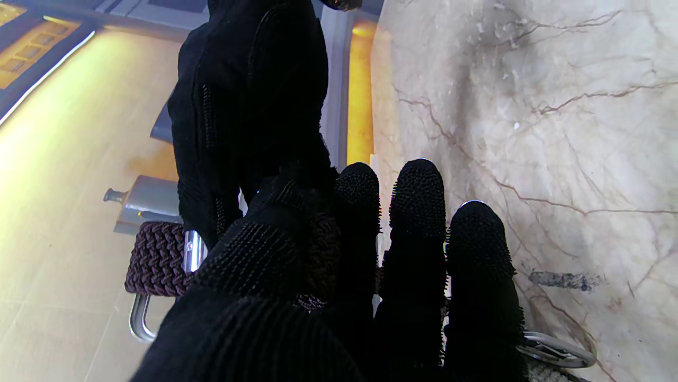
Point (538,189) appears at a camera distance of 19.2 cm.
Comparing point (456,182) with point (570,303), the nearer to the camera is point (570,303).
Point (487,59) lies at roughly 26.5 cm from the camera.
